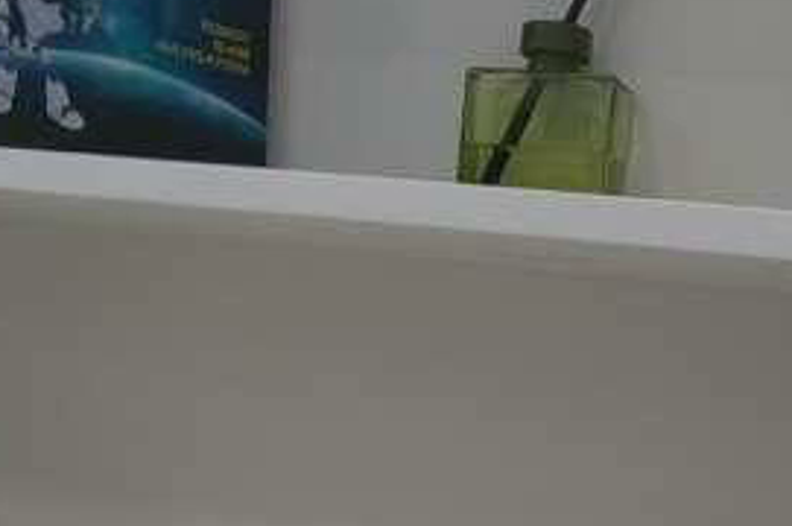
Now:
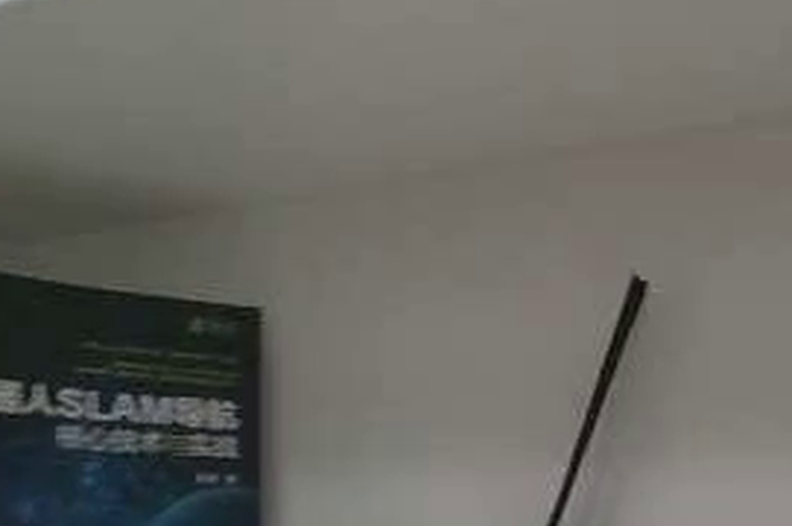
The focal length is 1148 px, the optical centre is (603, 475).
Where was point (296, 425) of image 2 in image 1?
out of view
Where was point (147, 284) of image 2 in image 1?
out of view
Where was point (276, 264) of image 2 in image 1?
out of view
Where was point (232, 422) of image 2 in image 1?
out of view
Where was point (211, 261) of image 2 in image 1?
out of view
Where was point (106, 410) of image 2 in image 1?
out of view
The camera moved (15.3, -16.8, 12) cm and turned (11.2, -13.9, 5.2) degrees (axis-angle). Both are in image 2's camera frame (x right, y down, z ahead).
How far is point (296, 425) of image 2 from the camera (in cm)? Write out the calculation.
Same point in image 1: out of view, so can't triangulate
Depth by eye ~ 66.4 cm
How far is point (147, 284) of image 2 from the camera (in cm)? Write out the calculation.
Same point in image 1: out of view, so can't triangulate
Depth by eye ~ 73.0 cm
